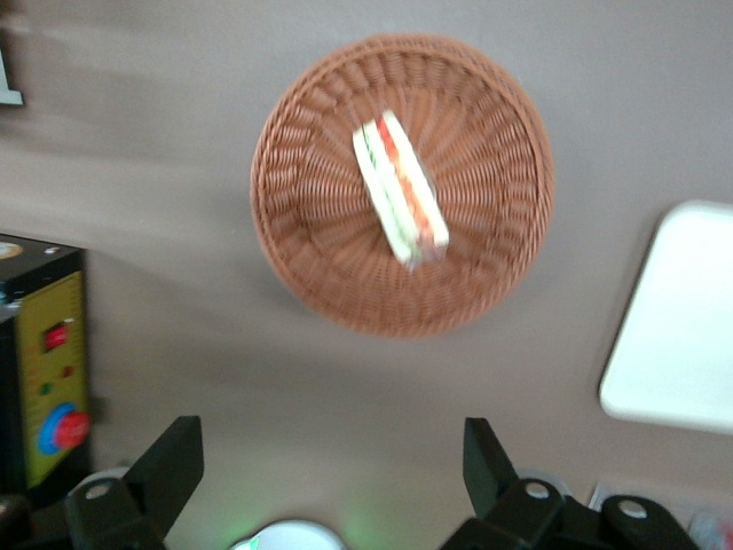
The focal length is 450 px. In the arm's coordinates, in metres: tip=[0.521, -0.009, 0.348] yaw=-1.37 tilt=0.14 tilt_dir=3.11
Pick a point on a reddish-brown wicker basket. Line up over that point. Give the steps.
Reddish-brown wicker basket: pixel (472, 123)
Going straight down, the gripper lands at: (367, 235)
Gap right in the picture ≈ 0.106 m
Gap up in the picture ≈ 0.116 m
Picture right, in the arm's axes = (cos(yaw), sin(yaw)) = (cos(-1.37), sin(-1.37)) = (0.199, -0.980)
Picture up, in the arm's axes = (-sin(yaw), cos(yaw)) = (0.980, 0.199)
Move = gap right × picture right + gap up × picture up = 0.106 × (0.199, -0.980) + 0.116 × (0.980, 0.199) = (0.135, -0.081) m
Goal = tip + move = (0.521, -0.009) + (0.135, -0.081) = (0.656, -0.090) m
Length of the move = √(0.135² + (-0.081)²) = 0.157 m
Lined up before the move (within 0.02 m)? 0.157 ≥ 0.02, so no
